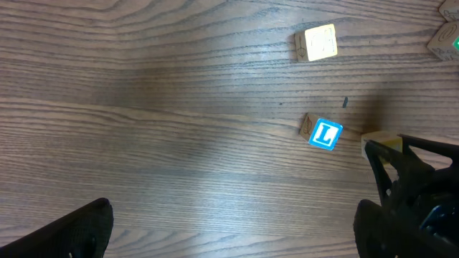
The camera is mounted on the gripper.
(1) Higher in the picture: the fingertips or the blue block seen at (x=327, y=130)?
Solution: The blue block seen at (x=327, y=130)
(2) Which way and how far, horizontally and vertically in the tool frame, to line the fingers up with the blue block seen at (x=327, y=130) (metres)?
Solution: Right: 0.105 metres / down: 0.039 metres
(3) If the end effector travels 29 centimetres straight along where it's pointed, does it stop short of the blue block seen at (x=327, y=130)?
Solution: No
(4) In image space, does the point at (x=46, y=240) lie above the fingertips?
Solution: No
